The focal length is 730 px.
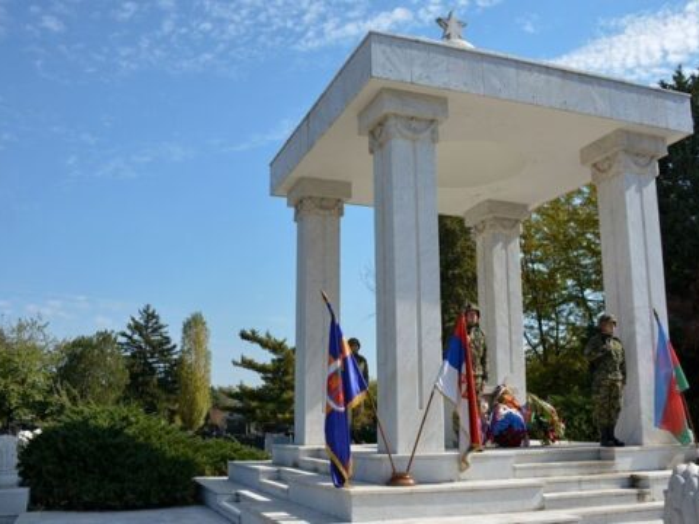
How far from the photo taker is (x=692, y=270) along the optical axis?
24005mm

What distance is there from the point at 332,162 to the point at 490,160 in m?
2.66

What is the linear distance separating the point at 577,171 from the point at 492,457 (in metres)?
6.24

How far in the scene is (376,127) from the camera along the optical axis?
924 cm

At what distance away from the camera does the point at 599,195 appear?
10.8m

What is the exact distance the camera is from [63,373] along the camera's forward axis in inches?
1914

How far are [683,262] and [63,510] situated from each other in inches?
796

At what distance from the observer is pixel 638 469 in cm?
915

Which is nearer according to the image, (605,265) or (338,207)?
(605,265)

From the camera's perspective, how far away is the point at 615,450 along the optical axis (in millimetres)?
9177

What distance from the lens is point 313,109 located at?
1097 centimetres

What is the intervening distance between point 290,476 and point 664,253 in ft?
62.0

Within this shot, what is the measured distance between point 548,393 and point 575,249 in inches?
222

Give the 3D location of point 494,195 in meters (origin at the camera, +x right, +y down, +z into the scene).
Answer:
(2.85, -1.30, 14.31)

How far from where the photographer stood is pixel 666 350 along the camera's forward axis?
9525mm

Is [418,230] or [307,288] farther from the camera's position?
[307,288]

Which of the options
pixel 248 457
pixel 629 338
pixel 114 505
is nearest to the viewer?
pixel 629 338

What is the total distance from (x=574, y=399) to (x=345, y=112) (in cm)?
1190

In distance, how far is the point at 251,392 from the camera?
35.4m

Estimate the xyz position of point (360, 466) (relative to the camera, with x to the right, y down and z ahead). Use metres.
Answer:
(0.13, 2.35, 8.36)

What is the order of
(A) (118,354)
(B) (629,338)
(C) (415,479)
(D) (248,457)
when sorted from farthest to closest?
(A) (118,354), (D) (248,457), (B) (629,338), (C) (415,479)

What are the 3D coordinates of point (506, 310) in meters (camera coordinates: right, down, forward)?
(2.98, 0.93, 13.88)

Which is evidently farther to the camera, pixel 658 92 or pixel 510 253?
pixel 510 253
